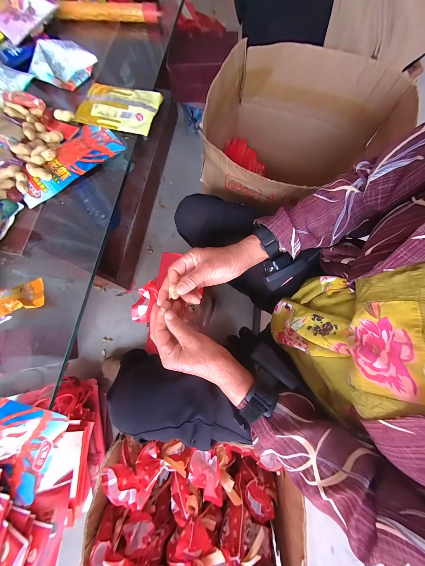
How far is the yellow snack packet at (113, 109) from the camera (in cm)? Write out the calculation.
Edge pixels: (83, 100), (155, 115)
Actual size: about 14.3 cm
Apparent size = sqrt((155 - 83)^2 + (115 - 100)^2) = 74 px
Focal length: about 200 px
Depth = focal length * actual size / apparent size = 200 * 14.3 / 74 = 38.6 cm
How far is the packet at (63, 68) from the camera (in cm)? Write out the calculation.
Edge pixels: (34, 51), (91, 74)
Actual size: about 11.7 cm
Apparent size = sqrt((91 - 34)^2 + (74 - 51)^2) = 61 px
Depth = focal length * actual size / apparent size = 200 * 11.7 / 61 = 38.4 cm
